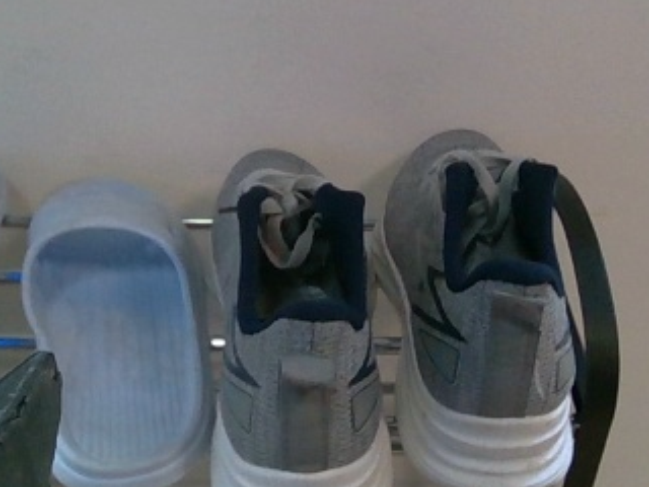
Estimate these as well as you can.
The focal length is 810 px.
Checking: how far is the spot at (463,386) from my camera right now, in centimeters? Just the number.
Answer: 35.9
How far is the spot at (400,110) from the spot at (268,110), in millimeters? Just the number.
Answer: 89
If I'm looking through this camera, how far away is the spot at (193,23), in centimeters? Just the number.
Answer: 51.1
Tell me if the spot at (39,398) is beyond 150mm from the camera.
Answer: No
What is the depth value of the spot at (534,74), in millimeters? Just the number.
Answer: 526
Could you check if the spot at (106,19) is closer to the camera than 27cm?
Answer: No
